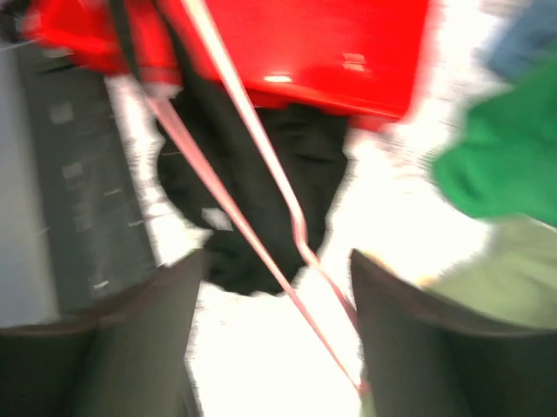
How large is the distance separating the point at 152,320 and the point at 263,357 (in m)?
0.322

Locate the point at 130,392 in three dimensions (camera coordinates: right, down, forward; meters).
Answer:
(-0.033, 0.040, 0.076)

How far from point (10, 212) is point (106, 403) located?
462 mm

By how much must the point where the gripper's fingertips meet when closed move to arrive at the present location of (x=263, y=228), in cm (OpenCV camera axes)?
(-1.4, -0.3, 18.6)

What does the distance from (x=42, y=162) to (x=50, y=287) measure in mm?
159

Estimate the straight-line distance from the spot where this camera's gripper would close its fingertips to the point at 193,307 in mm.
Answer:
41

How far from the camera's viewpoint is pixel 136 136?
1.425 feet

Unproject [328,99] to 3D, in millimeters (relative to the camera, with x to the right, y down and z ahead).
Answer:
(51, -117, 353)

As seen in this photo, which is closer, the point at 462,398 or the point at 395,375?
the point at 462,398

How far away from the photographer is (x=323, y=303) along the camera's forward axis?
1.278 ft

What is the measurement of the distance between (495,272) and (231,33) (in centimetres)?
43.0

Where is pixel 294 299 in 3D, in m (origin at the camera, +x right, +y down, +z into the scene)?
(0.018, 0.099, 0.389)

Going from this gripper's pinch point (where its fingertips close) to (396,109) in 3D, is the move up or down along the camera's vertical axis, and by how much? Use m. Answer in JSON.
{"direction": "up", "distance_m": 0.125}

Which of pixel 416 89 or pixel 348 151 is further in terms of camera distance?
pixel 348 151

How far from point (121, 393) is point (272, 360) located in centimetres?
33.3

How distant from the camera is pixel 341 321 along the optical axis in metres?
0.385

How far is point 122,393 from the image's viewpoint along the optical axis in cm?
7.2

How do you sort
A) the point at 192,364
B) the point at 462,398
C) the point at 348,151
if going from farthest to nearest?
1. the point at 348,151
2. the point at 192,364
3. the point at 462,398

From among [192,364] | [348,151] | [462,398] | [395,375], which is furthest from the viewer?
[348,151]

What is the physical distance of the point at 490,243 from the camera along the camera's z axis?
1.260ft

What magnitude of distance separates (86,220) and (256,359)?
0.263 metres

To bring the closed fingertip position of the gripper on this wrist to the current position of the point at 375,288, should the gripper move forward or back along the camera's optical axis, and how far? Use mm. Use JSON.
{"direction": "back", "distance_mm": 44}

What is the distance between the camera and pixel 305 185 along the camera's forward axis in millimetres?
388

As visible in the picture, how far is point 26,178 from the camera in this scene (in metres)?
0.428

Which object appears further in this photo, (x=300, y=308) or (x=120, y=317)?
(x=300, y=308)

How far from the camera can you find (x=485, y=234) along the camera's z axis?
0.400 meters

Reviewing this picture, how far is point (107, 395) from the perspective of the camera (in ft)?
0.223
